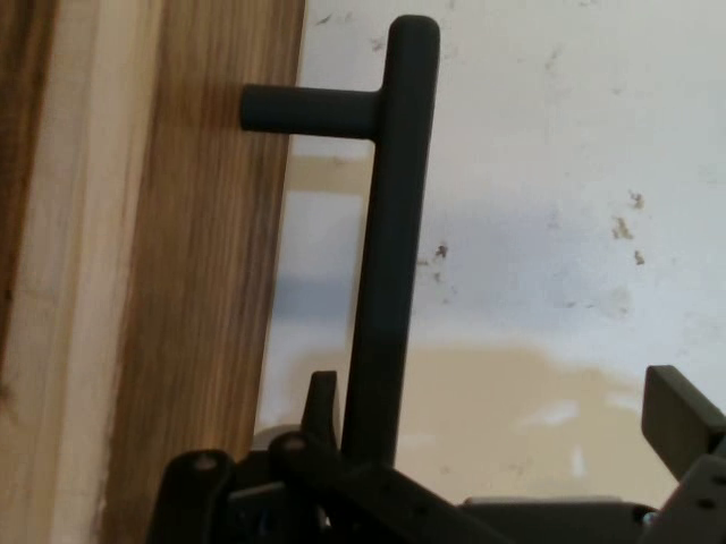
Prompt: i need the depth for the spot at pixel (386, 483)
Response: 4.3 inches

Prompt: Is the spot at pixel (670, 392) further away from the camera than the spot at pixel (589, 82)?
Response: no

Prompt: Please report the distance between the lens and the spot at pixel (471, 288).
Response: 10.0 inches

